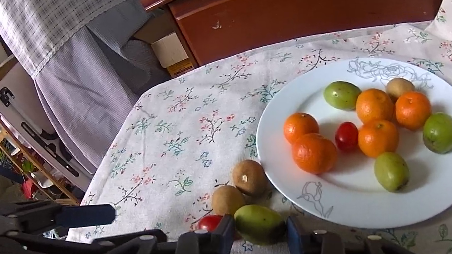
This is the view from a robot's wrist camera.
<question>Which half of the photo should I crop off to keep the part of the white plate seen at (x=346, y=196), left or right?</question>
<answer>left</answer>
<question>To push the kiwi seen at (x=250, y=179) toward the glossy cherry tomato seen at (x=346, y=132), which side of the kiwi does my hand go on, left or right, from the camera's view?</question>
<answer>left</answer>
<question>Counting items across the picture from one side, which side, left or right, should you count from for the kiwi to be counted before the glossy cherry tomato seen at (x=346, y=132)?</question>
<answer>left</answer>
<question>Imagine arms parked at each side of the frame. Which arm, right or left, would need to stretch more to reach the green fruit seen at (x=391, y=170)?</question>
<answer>left</answer>
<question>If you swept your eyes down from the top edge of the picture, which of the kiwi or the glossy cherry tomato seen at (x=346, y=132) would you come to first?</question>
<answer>the glossy cherry tomato</answer>
